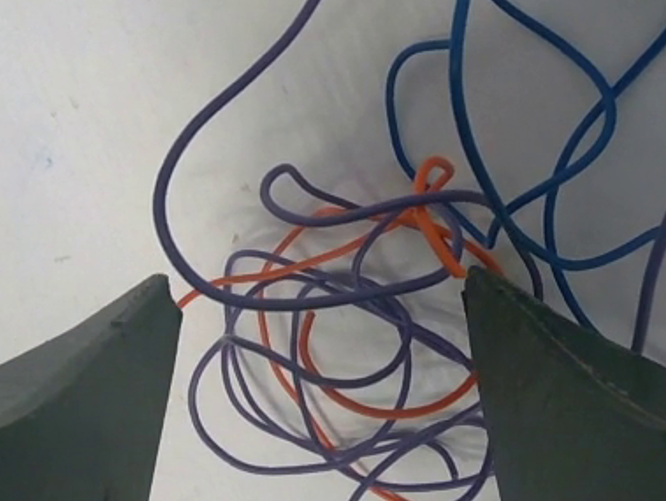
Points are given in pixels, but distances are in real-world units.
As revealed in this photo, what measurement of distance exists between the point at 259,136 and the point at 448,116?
0.051 m

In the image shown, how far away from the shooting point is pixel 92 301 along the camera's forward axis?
0.238 metres

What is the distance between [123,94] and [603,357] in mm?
146

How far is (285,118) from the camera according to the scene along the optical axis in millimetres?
162

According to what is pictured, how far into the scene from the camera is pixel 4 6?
201mm

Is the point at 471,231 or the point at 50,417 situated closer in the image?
the point at 50,417

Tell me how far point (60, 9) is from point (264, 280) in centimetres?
9.6

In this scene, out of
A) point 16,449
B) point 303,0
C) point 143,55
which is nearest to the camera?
point 16,449

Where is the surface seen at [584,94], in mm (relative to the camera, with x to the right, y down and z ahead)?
(46, -28, 123)

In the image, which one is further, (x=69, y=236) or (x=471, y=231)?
(x=69, y=236)

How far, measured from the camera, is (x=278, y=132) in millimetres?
165

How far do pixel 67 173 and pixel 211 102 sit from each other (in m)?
0.071

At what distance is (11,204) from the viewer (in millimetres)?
242

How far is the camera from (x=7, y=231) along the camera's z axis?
250 mm

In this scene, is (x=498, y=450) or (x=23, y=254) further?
(x=23, y=254)

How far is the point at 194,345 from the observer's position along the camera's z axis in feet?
0.710

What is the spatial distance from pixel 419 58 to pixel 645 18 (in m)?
0.043

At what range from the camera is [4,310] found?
0.275 m

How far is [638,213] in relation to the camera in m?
0.126

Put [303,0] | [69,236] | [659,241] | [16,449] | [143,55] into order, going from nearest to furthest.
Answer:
[16,449] → [659,241] → [303,0] → [143,55] → [69,236]

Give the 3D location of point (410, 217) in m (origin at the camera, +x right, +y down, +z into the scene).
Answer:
(0.017, -0.008, 0.154)

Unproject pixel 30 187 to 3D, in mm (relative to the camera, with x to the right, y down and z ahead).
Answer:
(-103, -22, 232)

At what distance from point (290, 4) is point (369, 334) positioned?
3.23 inches
